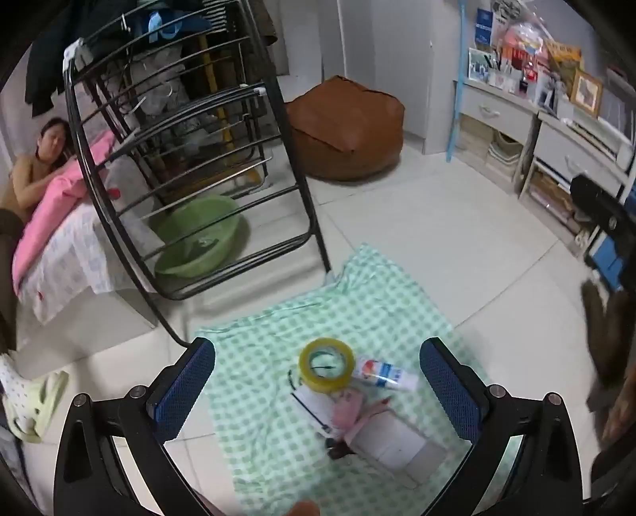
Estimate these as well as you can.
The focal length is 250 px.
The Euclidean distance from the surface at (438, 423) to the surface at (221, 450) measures 20.2 inches.
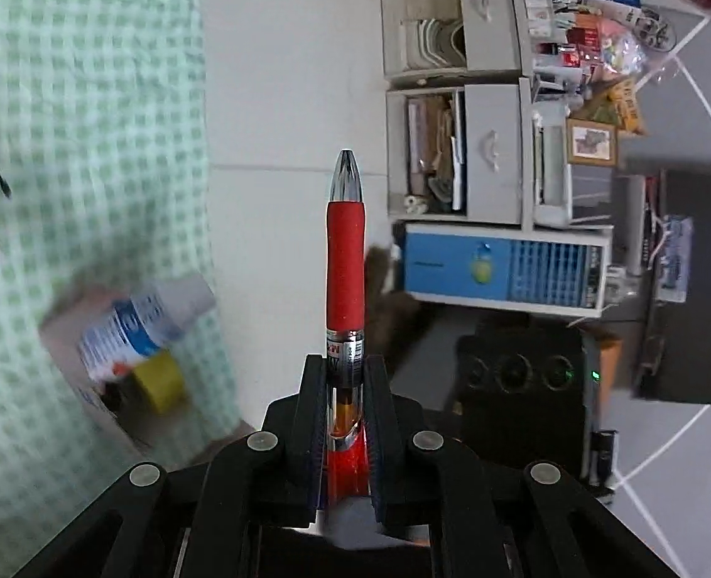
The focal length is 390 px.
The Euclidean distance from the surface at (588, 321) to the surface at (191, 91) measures 52.0 inches.
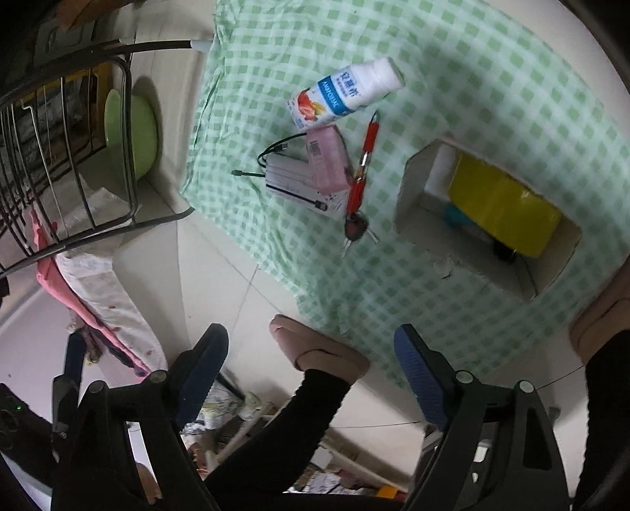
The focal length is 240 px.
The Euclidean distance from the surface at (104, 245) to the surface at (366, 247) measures 22.7 inches.
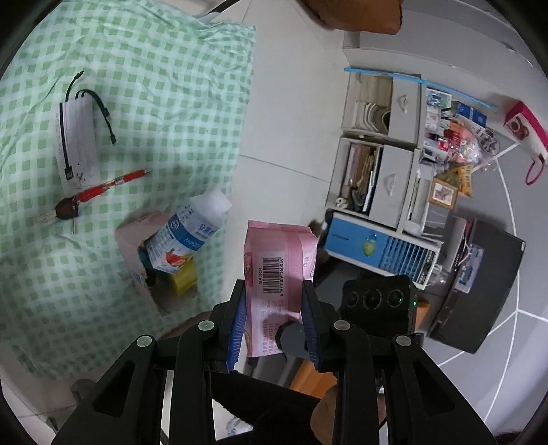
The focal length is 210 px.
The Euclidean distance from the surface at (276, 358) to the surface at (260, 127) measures 36.0 inches.
